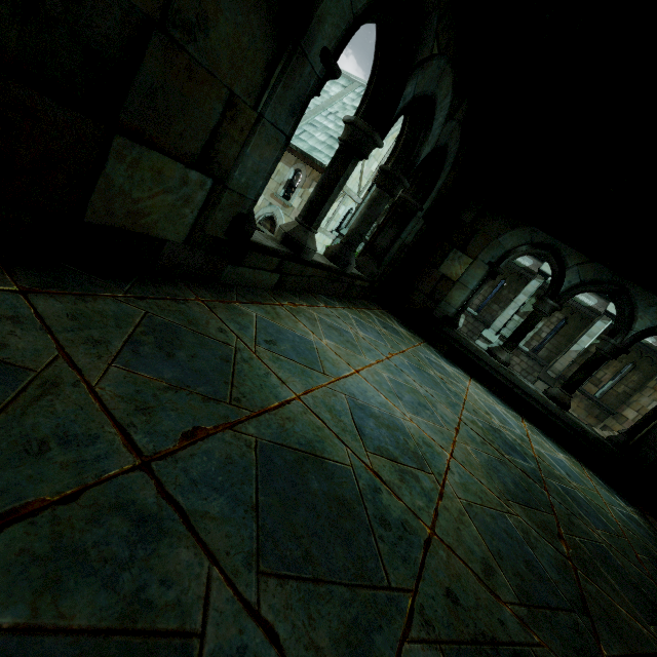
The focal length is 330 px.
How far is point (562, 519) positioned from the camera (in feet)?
8.00

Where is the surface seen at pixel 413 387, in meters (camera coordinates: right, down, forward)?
(0.77, 0.54, 3.01)

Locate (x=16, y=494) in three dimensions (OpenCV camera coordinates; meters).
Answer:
(-0.70, 0.37, 0.74)

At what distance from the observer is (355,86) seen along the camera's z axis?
21.1 m

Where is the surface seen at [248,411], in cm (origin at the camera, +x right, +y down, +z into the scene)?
(-34, 36, 142)

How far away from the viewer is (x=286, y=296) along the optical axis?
3092 millimetres

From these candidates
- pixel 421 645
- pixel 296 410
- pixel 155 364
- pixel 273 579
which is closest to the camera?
pixel 273 579

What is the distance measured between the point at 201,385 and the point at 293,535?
0.68 m

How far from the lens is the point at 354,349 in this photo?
2941mm

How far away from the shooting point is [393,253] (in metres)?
4.85

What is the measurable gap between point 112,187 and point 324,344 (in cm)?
167

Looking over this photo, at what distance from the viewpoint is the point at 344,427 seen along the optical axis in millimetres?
1760

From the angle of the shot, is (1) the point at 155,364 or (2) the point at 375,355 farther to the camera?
(2) the point at 375,355

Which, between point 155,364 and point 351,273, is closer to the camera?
point 155,364

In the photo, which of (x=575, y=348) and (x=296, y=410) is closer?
(x=296, y=410)

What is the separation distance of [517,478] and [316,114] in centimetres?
2250

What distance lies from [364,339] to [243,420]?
86.3 inches

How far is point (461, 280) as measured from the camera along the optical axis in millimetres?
5227

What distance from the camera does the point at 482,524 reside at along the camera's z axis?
1760mm

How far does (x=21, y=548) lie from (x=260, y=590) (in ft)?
1.78

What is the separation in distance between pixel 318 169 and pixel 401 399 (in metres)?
18.2

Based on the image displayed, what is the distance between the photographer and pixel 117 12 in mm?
1138

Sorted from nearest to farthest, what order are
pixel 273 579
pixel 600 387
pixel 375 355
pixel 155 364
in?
pixel 273 579 → pixel 155 364 → pixel 375 355 → pixel 600 387
